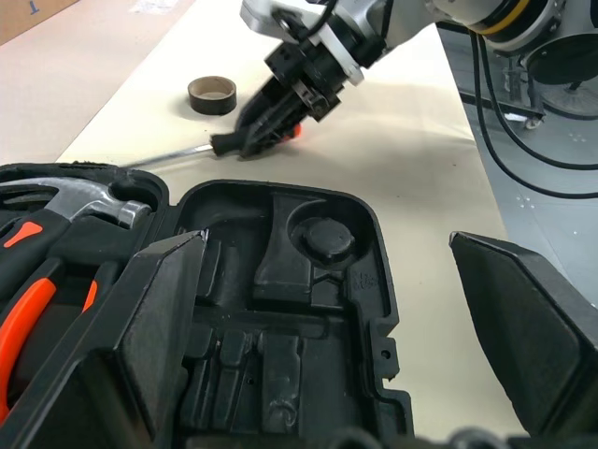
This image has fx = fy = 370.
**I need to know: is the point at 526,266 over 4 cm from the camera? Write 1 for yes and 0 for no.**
1

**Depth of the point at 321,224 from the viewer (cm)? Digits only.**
26.4

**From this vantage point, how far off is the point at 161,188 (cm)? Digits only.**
25.8

